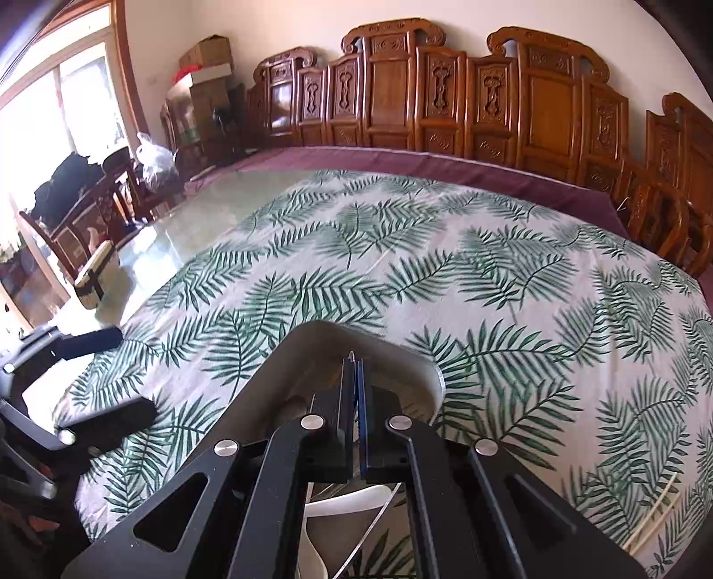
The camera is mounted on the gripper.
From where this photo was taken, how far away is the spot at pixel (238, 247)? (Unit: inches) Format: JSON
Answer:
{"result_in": 16.6}
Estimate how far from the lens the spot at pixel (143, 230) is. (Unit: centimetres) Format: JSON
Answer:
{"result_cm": 61.1}
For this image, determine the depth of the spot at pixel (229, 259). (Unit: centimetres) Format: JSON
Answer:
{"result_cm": 39.6}
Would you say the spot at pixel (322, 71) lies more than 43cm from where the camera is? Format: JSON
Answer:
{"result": true}
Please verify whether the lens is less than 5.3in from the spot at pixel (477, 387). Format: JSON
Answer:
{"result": false}
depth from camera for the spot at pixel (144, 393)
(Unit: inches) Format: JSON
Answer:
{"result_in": 9.3}
